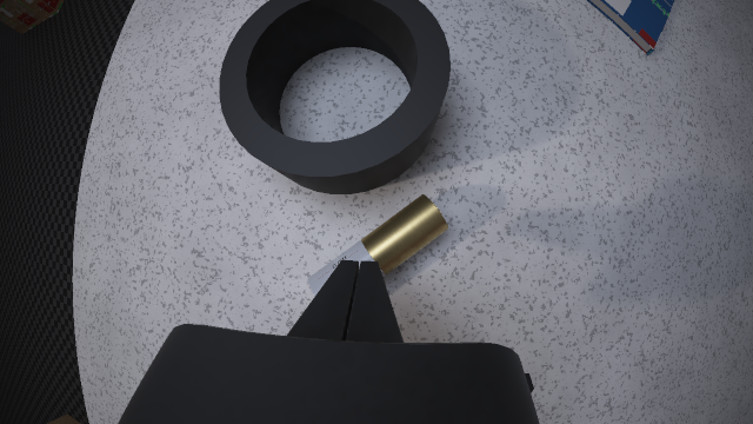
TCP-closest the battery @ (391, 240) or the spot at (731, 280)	The battery @ (391, 240).
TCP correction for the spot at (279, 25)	4.4 centimetres to the left; 9.4 centimetres up.
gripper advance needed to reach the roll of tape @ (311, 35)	8.5 centimetres.
